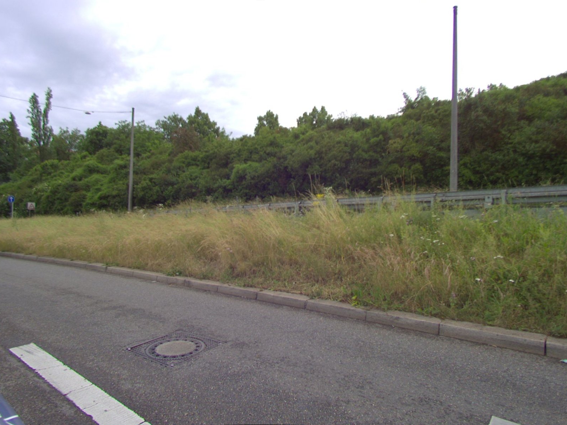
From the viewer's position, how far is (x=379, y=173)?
23.8 metres

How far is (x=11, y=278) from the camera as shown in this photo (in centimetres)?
833

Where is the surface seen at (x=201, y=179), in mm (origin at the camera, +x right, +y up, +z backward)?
(-7984, 3130, -33906)

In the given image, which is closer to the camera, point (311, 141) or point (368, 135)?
point (368, 135)

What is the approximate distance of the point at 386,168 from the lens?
2378 centimetres

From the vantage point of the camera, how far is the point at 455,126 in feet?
65.9

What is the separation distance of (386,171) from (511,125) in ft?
23.2

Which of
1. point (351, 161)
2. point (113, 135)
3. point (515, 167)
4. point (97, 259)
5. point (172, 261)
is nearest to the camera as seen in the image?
point (172, 261)

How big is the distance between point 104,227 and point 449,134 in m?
20.6

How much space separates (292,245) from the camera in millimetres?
7359

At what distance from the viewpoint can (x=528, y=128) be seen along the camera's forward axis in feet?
65.3

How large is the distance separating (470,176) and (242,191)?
17.0m

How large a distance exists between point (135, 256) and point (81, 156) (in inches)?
2876

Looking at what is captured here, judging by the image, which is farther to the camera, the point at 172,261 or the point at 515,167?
the point at 515,167

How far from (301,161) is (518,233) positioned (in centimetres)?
2130

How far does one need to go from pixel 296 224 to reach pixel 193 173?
2804cm

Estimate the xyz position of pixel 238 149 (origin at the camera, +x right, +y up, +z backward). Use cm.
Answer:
(-447, 602, -3474)

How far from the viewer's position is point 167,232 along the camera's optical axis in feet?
33.4

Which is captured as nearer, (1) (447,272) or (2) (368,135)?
(1) (447,272)

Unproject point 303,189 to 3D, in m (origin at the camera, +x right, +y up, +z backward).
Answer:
(1.52, 1.72, -27.29)

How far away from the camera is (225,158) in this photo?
3507 cm

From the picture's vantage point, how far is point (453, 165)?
2005 centimetres

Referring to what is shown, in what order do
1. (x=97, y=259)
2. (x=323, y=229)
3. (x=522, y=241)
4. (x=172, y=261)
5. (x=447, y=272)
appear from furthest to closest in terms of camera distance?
1. (x=97, y=259)
2. (x=172, y=261)
3. (x=323, y=229)
4. (x=522, y=241)
5. (x=447, y=272)
